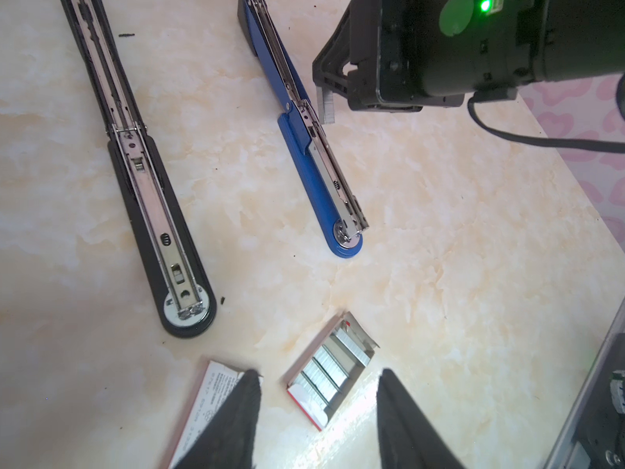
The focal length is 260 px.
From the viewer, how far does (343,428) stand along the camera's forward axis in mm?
205

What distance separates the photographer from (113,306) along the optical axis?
179mm

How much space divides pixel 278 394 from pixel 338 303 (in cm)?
8.2

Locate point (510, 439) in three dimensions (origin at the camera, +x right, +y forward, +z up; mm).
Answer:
(196, 255, -190)

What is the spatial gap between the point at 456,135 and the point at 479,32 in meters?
0.308

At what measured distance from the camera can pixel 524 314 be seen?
1.042 feet

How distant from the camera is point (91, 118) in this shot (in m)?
0.211

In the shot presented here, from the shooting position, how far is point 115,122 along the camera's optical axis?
19.0cm

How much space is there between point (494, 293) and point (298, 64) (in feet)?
1.142

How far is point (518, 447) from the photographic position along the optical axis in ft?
0.838

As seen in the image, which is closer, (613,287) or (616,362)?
(616,362)

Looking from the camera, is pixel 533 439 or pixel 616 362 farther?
pixel 616 362

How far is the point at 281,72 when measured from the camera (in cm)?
26.3

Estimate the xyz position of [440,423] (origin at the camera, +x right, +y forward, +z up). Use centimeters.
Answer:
(11.6, 23.5, -16.0)

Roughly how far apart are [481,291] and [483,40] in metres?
0.267

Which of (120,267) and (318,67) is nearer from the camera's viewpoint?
(120,267)

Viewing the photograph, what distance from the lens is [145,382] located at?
17.2 centimetres
